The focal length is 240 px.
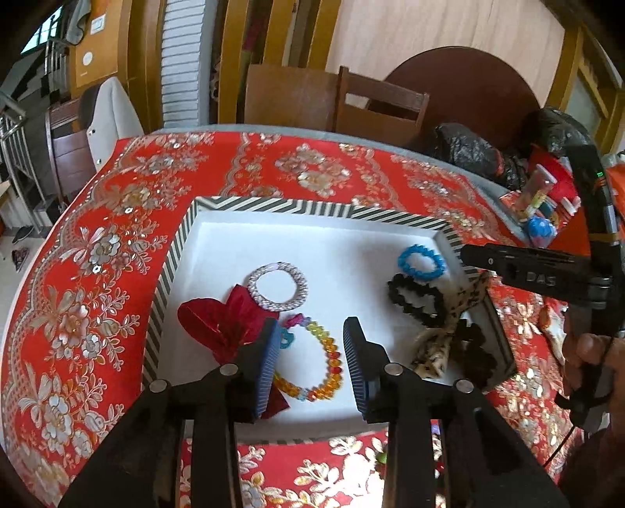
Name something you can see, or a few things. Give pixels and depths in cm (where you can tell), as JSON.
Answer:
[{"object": "multicoloured bead bracelet", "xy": [330, 354]}, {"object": "silver bangle", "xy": [277, 287]}, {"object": "black scrunchie", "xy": [414, 299]}, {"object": "leopard-print bow", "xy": [441, 344], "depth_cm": 18.4}, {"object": "red cloth bow", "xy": [219, 326], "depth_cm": 16.2}, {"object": "blue bead bracelet", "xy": [422, 262]}]

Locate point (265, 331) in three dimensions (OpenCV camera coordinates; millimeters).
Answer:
(-23, 34, 113)

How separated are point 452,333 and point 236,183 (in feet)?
1.094

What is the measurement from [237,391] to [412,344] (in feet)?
0.600

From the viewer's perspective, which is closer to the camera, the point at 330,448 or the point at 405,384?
the point at 405,384

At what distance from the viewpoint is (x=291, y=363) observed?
7.06 inches

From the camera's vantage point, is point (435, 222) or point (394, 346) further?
point (435, 222)

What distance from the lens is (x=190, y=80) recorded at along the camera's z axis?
26.99 inches

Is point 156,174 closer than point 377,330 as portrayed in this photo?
No

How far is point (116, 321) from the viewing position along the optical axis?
0.541ft

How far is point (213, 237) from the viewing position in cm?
24.6

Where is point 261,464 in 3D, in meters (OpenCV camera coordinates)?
(-0.037, 0.145, 0.125)

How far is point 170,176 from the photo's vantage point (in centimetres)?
31.8

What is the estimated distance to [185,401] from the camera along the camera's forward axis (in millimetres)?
65

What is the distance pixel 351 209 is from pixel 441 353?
0.597ft

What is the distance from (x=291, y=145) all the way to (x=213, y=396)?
0.459 metres

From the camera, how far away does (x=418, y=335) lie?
20.9 centimetres

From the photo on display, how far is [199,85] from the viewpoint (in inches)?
28.73
